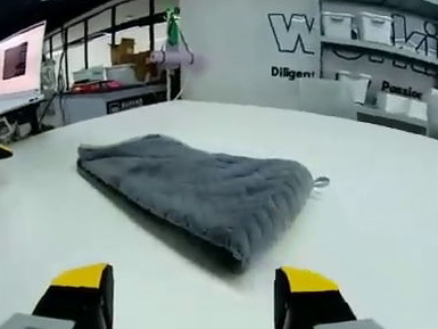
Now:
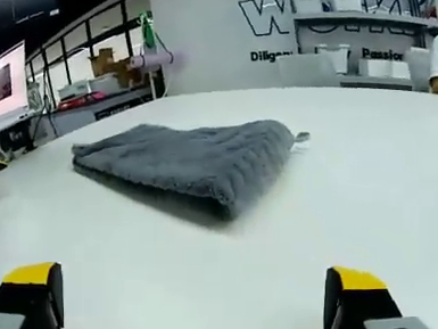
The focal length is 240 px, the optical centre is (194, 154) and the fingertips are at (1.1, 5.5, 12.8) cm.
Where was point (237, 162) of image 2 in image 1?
[256, 211]
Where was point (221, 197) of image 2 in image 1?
[236, 252]
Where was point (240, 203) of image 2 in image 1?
[254, 256]
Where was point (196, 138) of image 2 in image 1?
[213, 166]
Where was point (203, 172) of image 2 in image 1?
[220, 217]
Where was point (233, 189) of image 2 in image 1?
[250, 243]
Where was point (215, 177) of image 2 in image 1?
[233, 227]
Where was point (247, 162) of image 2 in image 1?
[266, 212]
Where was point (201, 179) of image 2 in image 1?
[218, 227]
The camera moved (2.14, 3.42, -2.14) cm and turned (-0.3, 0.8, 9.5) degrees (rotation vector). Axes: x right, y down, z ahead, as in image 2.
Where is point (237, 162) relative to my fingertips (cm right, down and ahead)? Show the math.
In image 1: (256, 211)
Lens distortion: small
Without the rotation = (256, 211) rotated by (0.3, -0.8, -9.5) degrees = (261, 199)
Shift in y = 199 − 162 = 37 px
Pixels from centre = 199 − 154 = 45 px
Depth = (focal length × move down − pixels from centre × move ahead) / shift = (240 × 3.42 − 45 × (-2.14)) / 37 = (820.8 − (-96.3)) / 37 = 917.1 / 37 = 24.8 cm
Right of the camera = (x − centre x) × depth / focal length = (237 − 194) × 24.8 / 240 = 4.4 cm
Down from the camera = (y − centre y) × depth / focal length = (162 − 154) × 24.8 / 240 = 0.8 cm
Offset = (right, down, depth) − fingertips = (4.4, 0.8, 24.8) − (1.1, 5.5, 12.8) = (3.3, -4.7, 12.0) cm
If I closed now, would that point be between the fingertips? no
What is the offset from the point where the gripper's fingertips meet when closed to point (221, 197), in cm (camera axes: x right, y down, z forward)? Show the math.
In image 1: (236, 252)
Lens distortion: too large to triangulate
Estimated depth ≈ 20.4 cm
Right of the camera = (x − centre x) × depth / focal length = (221 − 194) × 20.4 / 240 = 2.3 cm
Down from the camera = (y − centre y) × depth / focal length = (197 − 154) × 20.4 / 240 = 3.7 cm
Offset = (right, down, depth) − fingertips = (2.3, 3.7, 20.4) − (1.1, 5.5, 12.8) = (1.2, -1.8, 7.6) cm
If I closed now, would that point be between the fingertips? no
